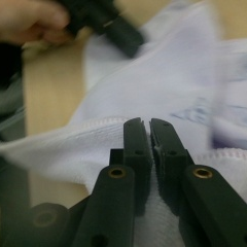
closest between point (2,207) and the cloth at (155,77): cloth at (155,77)
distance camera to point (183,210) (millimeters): 72
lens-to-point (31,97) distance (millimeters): 281
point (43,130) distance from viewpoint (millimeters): 236
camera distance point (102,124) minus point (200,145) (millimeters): -21
